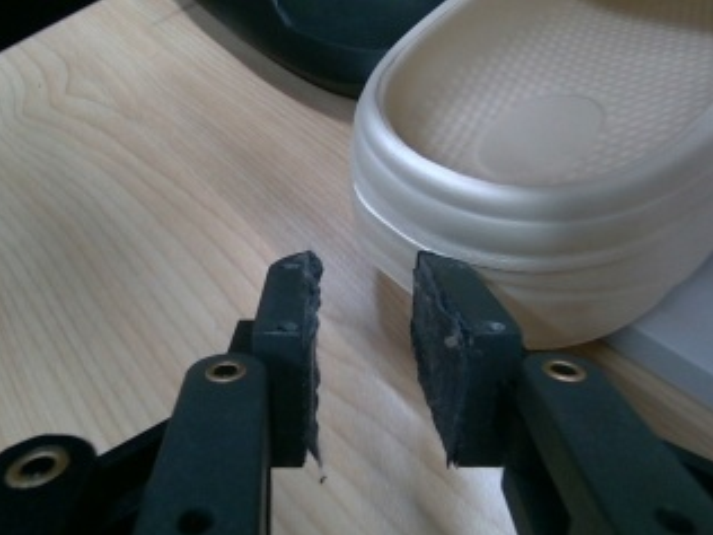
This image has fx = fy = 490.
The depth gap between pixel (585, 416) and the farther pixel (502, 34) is 7.2 cm.
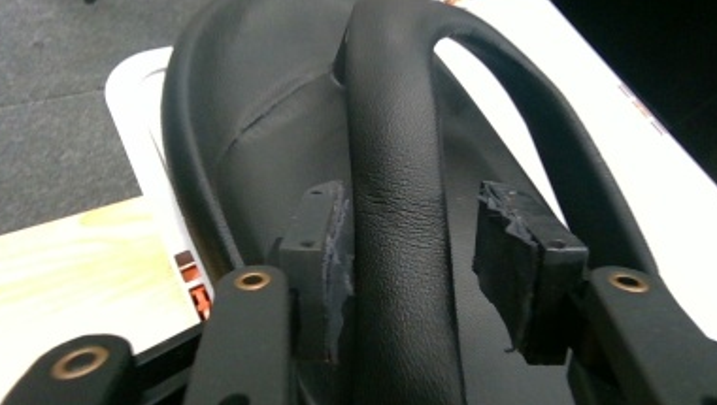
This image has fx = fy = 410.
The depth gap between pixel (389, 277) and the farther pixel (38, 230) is 19.5 cm.
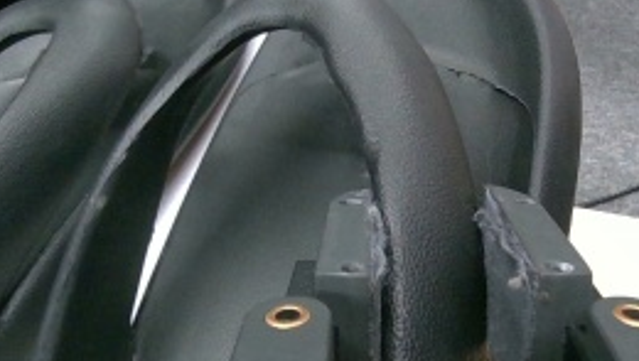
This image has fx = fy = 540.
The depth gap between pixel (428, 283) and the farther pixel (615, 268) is 21.3 cm.
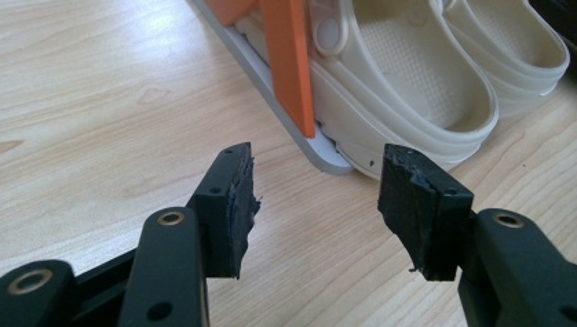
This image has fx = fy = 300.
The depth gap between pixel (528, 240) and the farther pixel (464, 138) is 8.9 cm.
